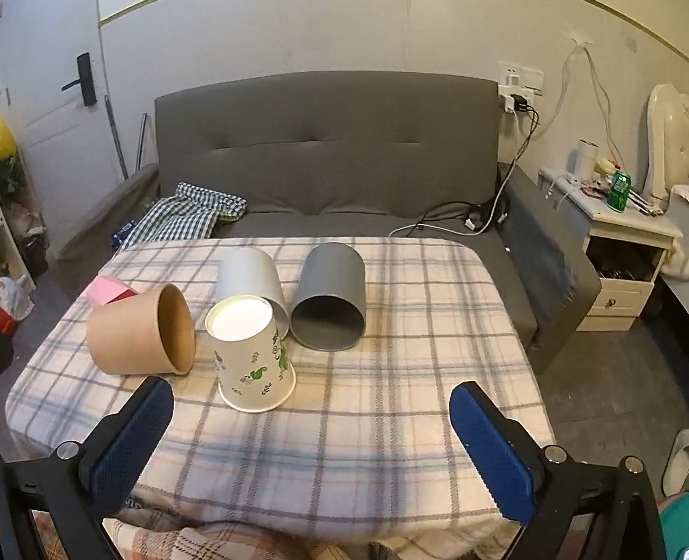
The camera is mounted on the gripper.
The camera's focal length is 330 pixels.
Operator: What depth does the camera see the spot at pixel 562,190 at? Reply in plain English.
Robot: From the viewpoint of this photo, the spot at pixel 562,190 is 86.2 centimeters away.
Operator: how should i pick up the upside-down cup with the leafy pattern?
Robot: grip it gently around the sides so it doesn't get crushed, then lift it straight up.
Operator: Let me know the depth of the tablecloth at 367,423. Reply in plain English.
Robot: The tablecloth at 367,423 is at a depth of 24.8 centimeters.
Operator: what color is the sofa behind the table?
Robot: the sofa is dark grey.
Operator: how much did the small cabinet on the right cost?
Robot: can't tell from the photo
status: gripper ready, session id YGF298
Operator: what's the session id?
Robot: it's YGF298
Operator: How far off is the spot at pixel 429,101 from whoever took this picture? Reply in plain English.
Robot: Looking through the camera, the spot at pixel 429,101 is about 84.0 centimeters away.
